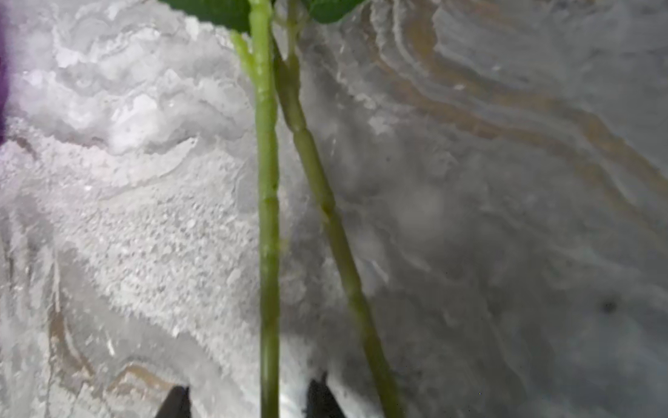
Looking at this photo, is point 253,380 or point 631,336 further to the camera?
point 253,380

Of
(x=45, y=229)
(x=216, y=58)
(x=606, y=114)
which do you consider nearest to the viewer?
(x=606, y=114)

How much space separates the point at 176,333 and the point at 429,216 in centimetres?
8.6

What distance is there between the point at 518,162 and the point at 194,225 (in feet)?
0.288

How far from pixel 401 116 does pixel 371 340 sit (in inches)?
2.03

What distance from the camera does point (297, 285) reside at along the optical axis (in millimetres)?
111

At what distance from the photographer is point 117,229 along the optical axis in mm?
133

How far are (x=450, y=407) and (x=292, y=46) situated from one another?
9.0cm

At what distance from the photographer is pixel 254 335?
0.118 m

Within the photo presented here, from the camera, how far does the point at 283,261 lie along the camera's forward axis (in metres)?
0.112

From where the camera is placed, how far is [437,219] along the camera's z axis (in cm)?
10.1

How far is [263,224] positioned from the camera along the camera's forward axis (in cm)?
11.0

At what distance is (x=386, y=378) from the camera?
4.17 inches

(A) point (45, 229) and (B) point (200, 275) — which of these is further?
(A) point (45, 229)

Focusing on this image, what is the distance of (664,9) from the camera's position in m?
0.087

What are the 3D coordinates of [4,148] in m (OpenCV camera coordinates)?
(-0.143, -0.024, 0.152)

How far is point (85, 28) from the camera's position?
0.434 ft

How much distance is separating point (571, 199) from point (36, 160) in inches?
6.93

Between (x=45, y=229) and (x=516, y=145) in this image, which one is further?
(x=45, y=229)

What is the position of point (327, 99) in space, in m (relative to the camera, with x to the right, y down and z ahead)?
(-0.003, -0.027, 0.107)

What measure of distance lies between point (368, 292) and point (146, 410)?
0.089 meters

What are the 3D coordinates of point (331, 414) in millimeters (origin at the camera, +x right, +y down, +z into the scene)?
(-2, 43, 98)

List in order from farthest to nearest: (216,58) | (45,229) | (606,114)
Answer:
(45,229), (216,58), (606,114)
